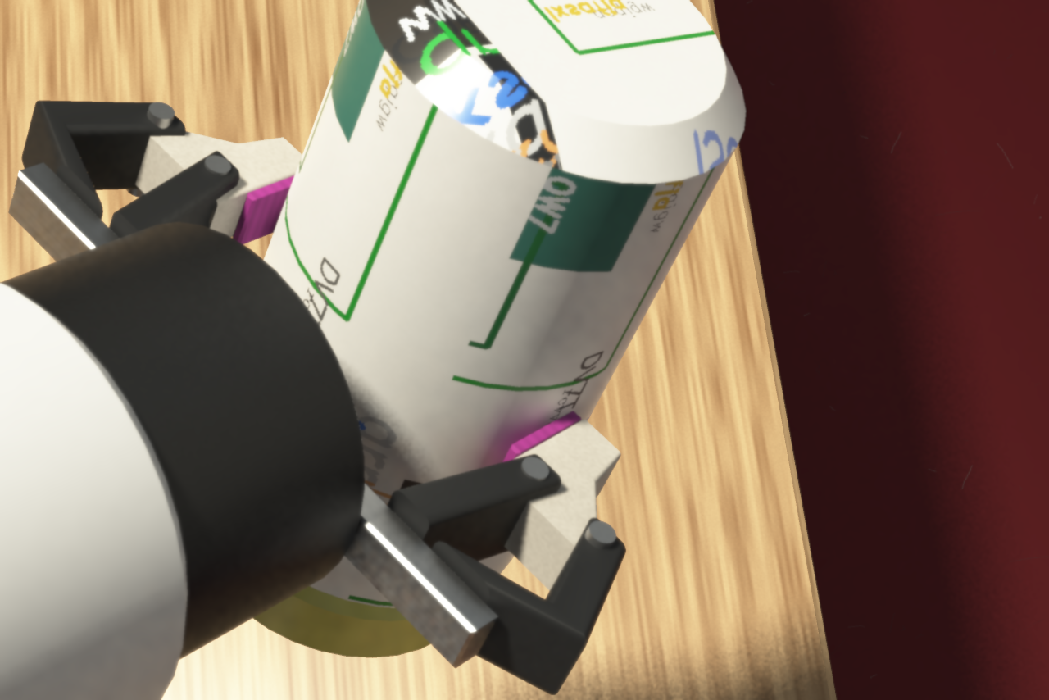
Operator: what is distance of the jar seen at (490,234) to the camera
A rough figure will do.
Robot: About 31 cm.
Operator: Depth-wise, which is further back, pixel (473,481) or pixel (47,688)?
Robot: Pixel (473,481).
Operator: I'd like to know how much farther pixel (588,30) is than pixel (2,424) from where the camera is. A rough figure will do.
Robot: About 6 cm.
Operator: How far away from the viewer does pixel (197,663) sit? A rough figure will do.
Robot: About 57 cm.
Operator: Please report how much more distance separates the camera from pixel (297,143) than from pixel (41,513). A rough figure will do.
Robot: About 38 cm.
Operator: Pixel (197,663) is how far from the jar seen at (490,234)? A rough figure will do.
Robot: About 30 cm.
